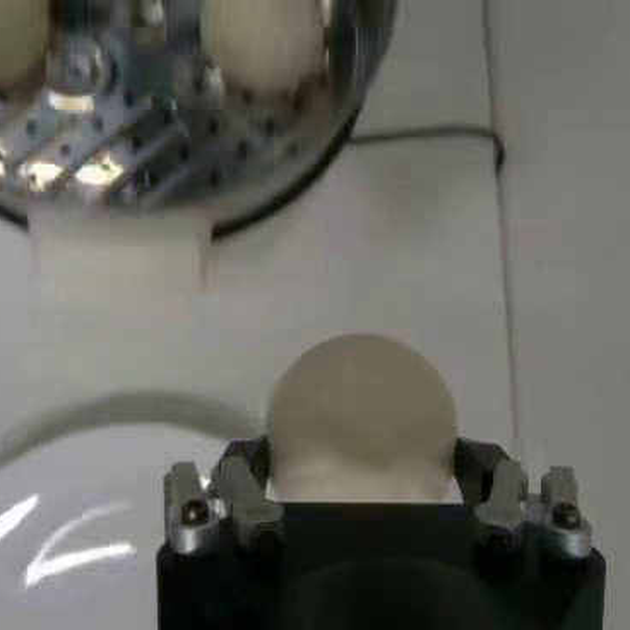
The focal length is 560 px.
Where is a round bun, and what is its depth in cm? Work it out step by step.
Pixel: (363, 416)
Edges: (269, 418), (456, 418)
Size in the image = 456 - 269 = 187 px
Real size ≈ 7.2 cm
Distance = focal length × real size / size in the image = 560 × 7.2 / 187 = 21.6 cm
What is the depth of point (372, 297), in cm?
50.6
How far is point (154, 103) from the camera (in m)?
0.345
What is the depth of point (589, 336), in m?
0.544
